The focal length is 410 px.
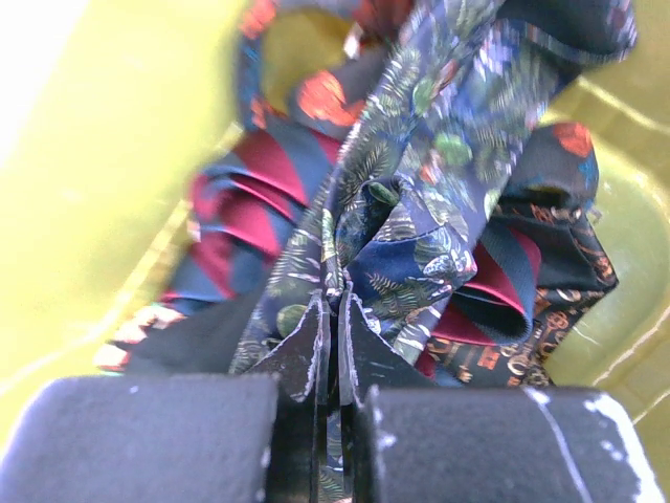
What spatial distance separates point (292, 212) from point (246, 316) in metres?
0.062

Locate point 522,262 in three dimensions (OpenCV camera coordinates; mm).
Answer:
(87, 4, 197)

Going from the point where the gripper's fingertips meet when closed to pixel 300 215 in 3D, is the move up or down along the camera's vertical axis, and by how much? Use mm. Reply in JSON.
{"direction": "up", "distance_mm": 36}

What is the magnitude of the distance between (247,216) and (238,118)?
0.062 meters

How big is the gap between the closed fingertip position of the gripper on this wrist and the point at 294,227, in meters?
0.052

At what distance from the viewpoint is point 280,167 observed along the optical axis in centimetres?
19.2

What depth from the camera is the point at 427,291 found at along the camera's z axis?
0.137 meters

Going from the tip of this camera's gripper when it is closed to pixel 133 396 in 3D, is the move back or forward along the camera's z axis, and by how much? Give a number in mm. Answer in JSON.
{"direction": "back", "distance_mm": 115}

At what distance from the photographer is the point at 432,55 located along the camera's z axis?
0.474ft

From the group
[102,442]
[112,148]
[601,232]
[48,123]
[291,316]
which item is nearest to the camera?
[102,442]

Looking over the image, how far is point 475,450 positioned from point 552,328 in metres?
0.220

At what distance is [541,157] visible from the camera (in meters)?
0.180

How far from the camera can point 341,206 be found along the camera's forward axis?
140 mm

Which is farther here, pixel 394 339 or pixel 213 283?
pixel 213 283

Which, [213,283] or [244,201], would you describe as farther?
[213,283]

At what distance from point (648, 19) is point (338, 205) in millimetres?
125

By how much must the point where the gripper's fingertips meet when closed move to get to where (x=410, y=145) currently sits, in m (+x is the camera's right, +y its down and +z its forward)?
(0.028, -0.059, 0.005)

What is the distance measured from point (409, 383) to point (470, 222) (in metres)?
0.093

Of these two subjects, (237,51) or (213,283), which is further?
(213,283)

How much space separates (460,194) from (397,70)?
0.050m

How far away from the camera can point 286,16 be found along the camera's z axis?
0.180 m

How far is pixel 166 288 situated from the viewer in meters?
0.243

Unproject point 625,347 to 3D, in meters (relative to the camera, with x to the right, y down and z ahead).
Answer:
(0.148, 0.049, 0.211)

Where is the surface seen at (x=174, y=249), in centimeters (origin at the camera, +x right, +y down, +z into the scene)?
(-11.2, -0.2, 27.5)

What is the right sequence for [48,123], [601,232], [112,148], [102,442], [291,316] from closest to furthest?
[102,442], [291,316], [48,123], [112,148], [601,232]

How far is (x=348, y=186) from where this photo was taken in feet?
0.460

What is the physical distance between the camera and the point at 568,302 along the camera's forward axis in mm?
212
